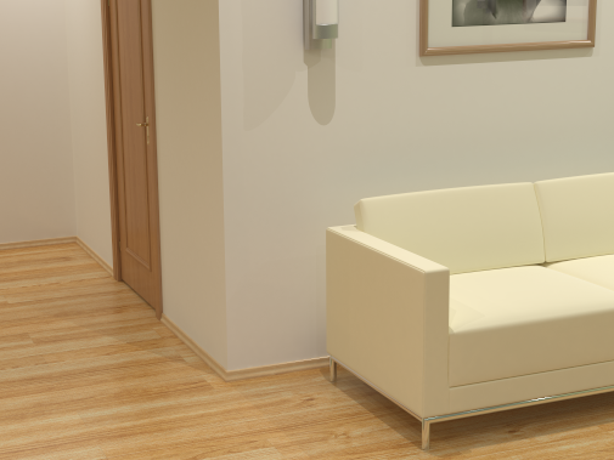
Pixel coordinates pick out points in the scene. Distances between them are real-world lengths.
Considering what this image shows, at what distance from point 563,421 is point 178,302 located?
6.88 feet

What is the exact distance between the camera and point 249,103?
4.88 metres

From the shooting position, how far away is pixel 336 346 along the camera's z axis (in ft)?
16.3

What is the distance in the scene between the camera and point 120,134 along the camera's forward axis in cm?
649

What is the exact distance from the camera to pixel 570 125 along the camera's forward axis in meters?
5.64

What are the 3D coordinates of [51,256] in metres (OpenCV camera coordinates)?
(-1.81, 0.19, 7.51)

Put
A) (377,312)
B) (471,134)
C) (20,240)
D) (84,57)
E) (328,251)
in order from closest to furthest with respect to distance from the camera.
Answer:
(377,312), (328,251), (471,134), (84,57), (20,240)

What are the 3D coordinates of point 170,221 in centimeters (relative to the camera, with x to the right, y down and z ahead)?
(-73, -5, 570)

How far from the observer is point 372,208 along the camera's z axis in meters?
4.87

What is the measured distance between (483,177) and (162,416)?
202cm

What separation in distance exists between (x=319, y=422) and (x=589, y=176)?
1849 millimetres

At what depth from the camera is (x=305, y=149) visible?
504 cm

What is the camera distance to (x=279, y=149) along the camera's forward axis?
4985 millimetres

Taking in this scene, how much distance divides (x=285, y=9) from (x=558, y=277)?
172cm

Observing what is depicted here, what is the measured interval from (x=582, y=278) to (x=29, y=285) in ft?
11.4

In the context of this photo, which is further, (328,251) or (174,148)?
(174,148)

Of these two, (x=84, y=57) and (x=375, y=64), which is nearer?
(x=375, y=64)

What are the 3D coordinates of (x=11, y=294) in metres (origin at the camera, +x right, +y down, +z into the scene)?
(-1.83, 0.40, 6.57)

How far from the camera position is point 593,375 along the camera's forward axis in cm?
463

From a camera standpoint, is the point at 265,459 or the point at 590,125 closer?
the point at 265,459

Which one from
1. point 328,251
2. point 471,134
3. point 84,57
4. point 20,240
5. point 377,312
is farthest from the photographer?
point 20,240

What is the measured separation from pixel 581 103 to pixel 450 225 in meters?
1.17

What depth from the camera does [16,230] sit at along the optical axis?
25.4ft
